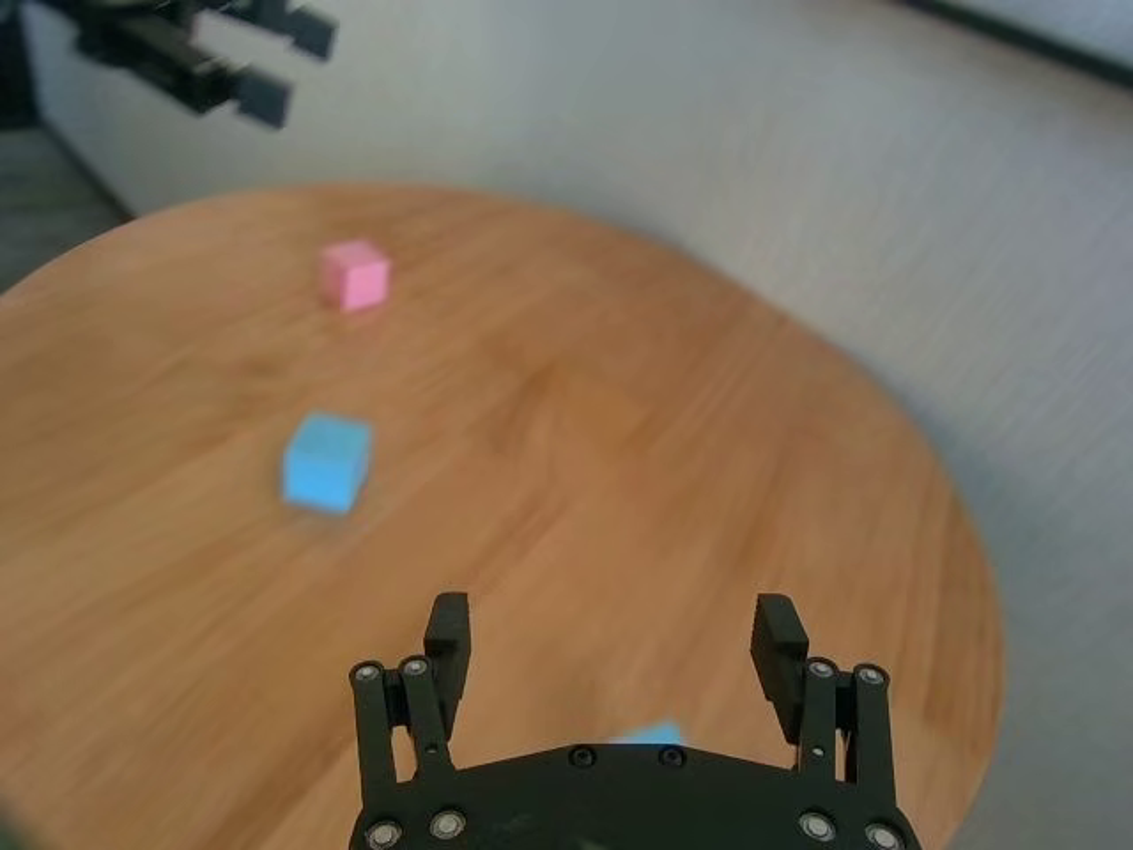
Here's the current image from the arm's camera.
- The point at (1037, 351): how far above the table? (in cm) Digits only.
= 7.7
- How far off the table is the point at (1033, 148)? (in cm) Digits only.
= 19.0
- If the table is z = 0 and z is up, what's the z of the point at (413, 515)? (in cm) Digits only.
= 0.0
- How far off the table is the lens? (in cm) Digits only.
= 26.2
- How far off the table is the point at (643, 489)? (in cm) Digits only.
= 0.0
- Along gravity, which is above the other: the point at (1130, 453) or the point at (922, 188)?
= point at (922, 188)
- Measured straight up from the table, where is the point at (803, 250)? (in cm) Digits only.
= 5.4
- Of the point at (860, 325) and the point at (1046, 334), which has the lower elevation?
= point at (860, 325)
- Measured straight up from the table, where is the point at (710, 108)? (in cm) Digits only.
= 12.0
